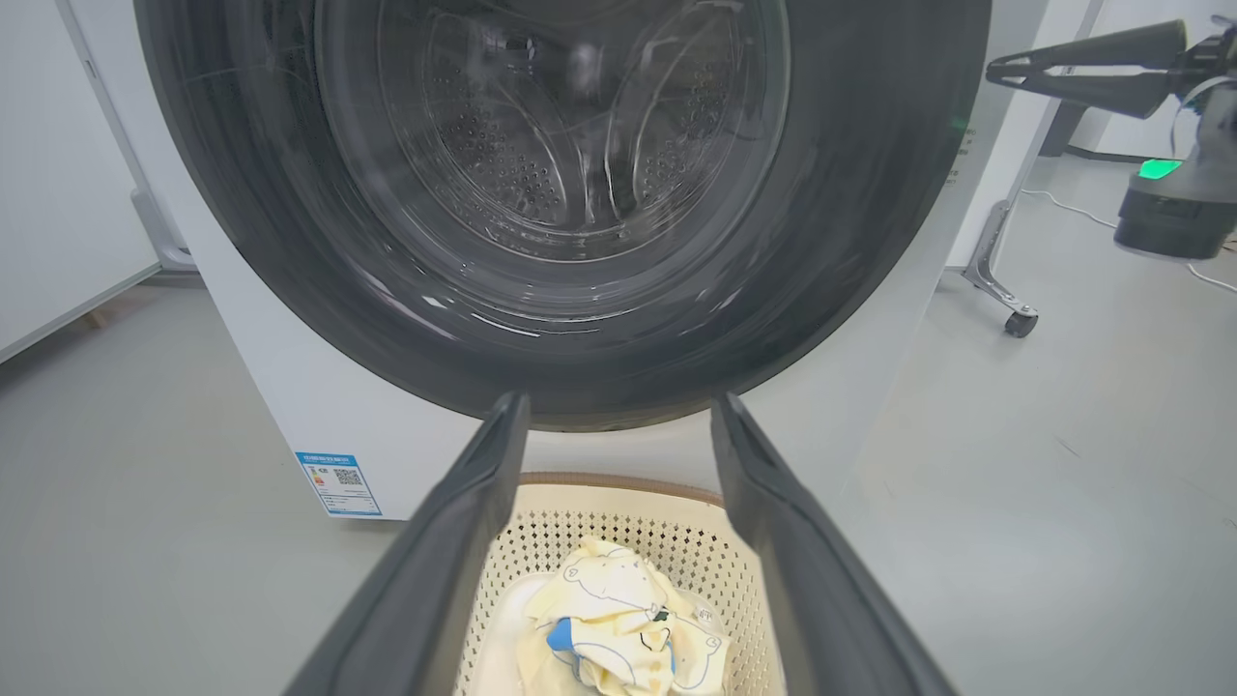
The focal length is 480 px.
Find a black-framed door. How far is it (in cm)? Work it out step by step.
Position in the image: (850, 241)
Edge pixels: (214, 215), (927, 215)
Apparent size = 927 − 214 = 713 px
Real size ≈ 45.5 cm
Depth = focal length × real size / apparent size = 480 × 45.5 / 713 = 30.6 cm
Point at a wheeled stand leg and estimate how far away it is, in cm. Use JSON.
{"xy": [999, 291], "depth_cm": 98.7}
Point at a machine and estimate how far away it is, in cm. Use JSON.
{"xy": [270, 386], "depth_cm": 43.2}
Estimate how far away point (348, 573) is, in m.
0.52
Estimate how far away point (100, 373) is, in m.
0.81
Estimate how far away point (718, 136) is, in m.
0.33
